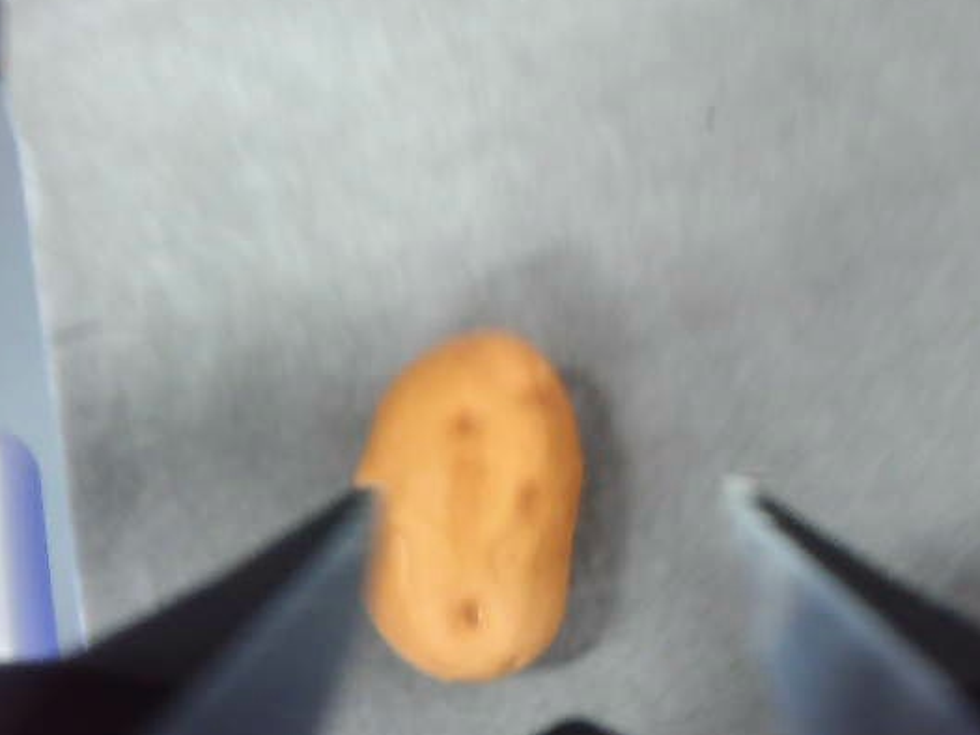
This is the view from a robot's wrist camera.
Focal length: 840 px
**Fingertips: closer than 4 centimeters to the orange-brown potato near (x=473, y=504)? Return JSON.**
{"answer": false}

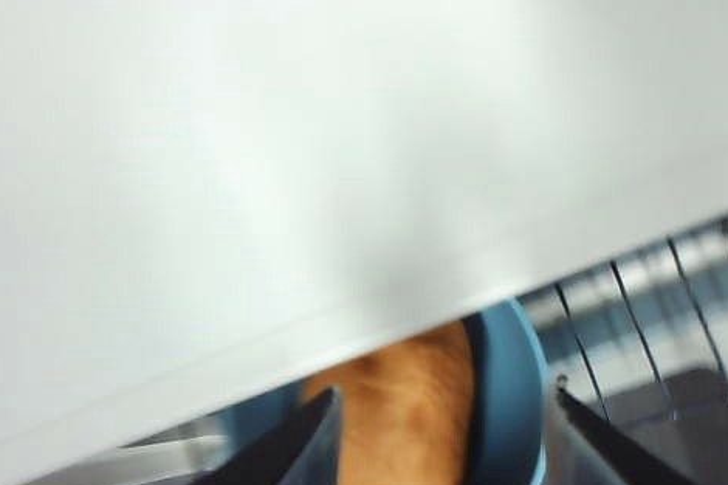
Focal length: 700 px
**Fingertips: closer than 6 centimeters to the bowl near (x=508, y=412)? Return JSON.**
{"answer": false}

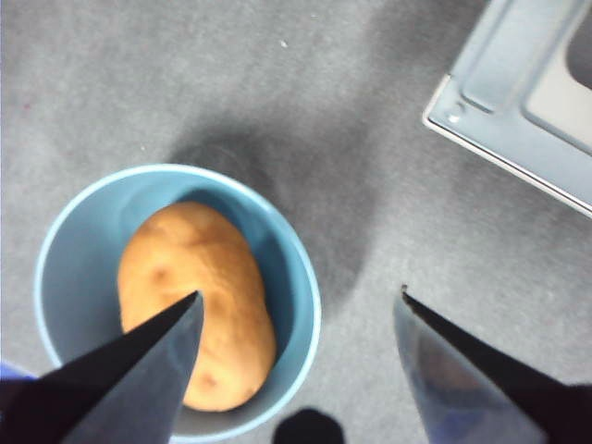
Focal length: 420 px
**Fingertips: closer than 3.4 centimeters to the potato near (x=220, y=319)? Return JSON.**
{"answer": false}

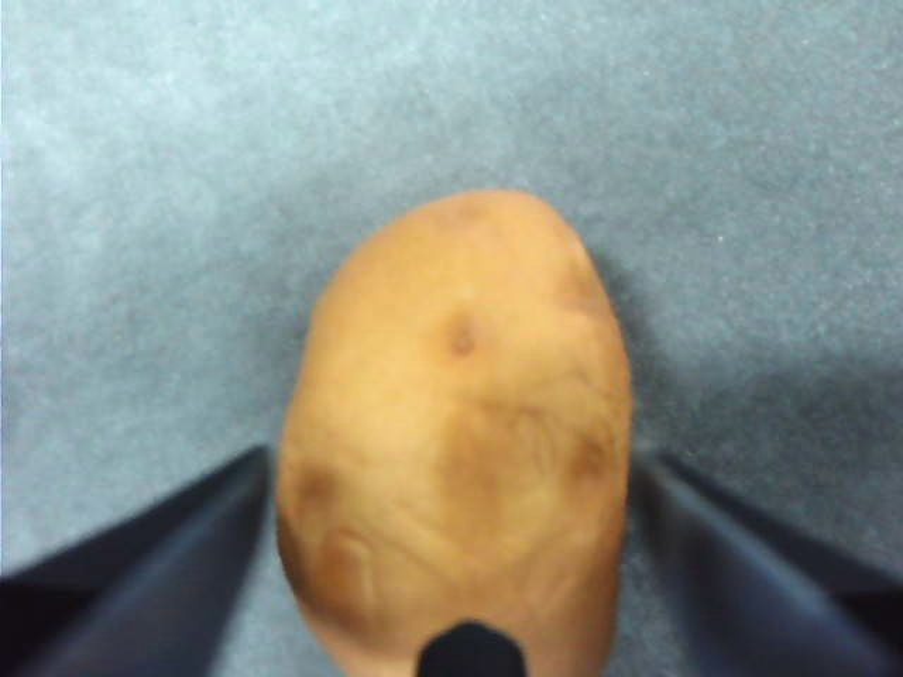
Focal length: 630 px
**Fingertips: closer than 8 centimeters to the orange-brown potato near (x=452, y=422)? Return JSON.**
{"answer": true}

